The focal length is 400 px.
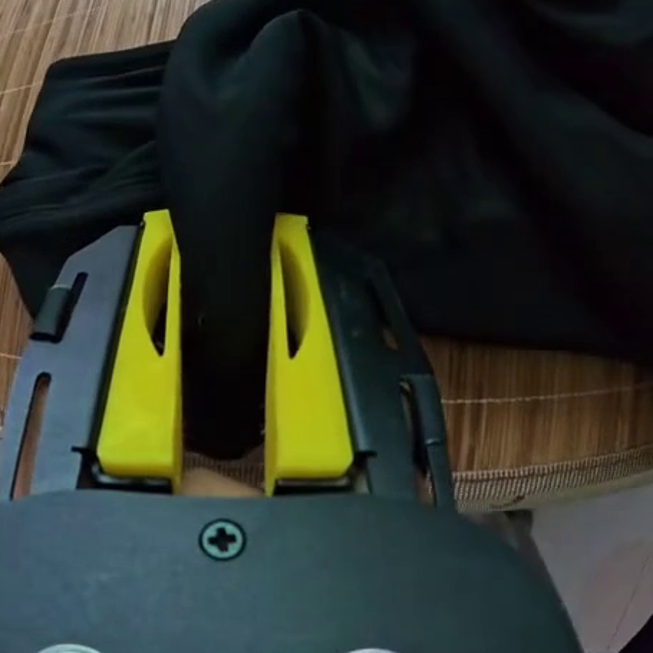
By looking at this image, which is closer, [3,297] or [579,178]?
[579,178]

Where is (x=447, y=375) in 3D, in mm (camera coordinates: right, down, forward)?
(67, 29, 229)

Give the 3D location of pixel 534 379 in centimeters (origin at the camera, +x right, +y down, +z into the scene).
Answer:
(12.1, 3.5, 22.8)

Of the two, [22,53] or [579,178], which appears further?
[22,53]

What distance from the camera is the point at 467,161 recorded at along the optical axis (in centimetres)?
22.0

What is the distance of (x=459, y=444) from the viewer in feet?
0.750

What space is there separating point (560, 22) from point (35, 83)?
1.361ft

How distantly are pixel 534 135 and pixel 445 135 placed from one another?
0.173 ft

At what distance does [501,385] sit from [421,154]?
138 millimetres

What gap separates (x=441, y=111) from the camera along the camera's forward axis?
219 mm

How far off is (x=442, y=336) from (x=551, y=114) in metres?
0.137

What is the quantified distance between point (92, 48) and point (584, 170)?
37.3 cm

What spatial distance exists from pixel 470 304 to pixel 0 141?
38.4 centimetres

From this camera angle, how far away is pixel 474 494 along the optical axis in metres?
0.229

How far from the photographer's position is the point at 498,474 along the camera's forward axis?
0.228m

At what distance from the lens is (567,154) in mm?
190

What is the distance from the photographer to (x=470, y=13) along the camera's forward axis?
0.618 feet

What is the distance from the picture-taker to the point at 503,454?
0.228 m

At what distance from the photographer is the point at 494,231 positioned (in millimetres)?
214

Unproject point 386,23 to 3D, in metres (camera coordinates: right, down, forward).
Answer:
(0.050, -0.189, 0.214)
